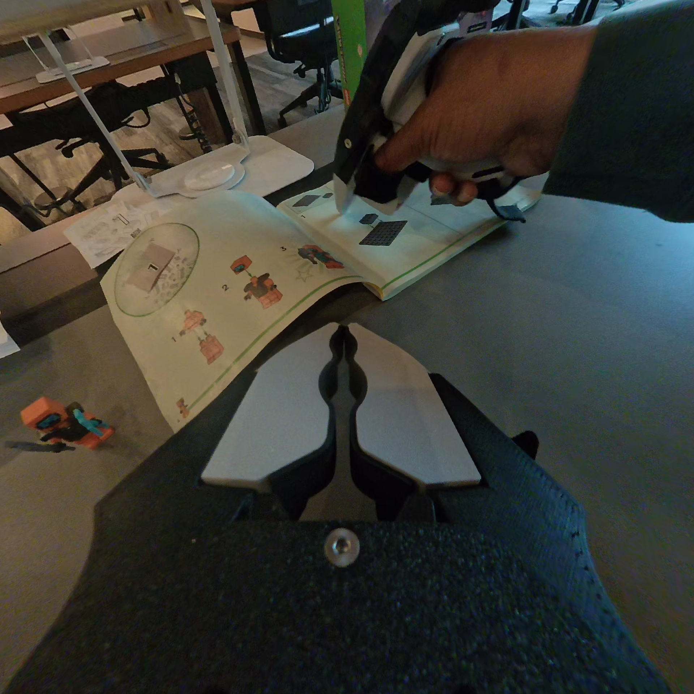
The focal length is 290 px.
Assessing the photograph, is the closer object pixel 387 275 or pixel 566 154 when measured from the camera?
pixel 566 154

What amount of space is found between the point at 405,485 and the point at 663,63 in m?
0.193

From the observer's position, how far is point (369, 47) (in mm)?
355

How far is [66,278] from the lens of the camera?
0.291 m

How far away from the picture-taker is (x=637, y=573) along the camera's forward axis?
127mm

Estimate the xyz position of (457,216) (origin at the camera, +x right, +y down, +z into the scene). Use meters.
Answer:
(0.104, -0.123, 0.274)

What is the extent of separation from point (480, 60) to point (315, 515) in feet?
0.830

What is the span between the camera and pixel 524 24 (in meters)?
2.584

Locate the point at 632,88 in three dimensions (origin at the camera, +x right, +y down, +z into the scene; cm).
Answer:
(12.3, -11.2, 12.6)

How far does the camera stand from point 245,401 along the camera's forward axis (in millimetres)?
83

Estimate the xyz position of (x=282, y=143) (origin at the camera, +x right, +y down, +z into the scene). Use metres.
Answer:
(-0.092, -0.291, 0.416)

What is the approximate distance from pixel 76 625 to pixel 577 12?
4597mm

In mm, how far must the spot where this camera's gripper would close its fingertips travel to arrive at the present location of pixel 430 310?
102

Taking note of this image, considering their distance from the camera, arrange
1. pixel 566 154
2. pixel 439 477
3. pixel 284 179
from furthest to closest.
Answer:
1. pixel 284 179
2. pixel 566 154
3. pixel 439 477

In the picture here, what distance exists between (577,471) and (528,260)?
162 millimetres

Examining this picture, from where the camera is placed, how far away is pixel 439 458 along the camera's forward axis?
6.9 cm

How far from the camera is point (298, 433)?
2.91 inches

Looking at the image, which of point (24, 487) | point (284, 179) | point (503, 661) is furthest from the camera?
point (284, 179)

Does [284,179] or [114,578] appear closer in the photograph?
[114,578]

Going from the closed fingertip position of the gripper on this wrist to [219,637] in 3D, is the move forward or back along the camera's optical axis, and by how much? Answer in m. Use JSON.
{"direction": "back", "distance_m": 0.104}

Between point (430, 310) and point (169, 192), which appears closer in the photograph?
point (430, 310)

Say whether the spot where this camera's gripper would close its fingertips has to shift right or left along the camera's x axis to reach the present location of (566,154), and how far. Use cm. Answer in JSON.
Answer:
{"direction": "right", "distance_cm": 11.6}

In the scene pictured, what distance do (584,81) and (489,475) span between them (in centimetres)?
18.2

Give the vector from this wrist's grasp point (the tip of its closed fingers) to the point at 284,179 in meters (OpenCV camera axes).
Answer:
(-0.074, -0.193, 0.206)

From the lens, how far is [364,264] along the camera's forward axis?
248 mm

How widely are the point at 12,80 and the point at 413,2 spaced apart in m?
1.655

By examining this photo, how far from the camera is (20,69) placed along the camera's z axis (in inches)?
43.41
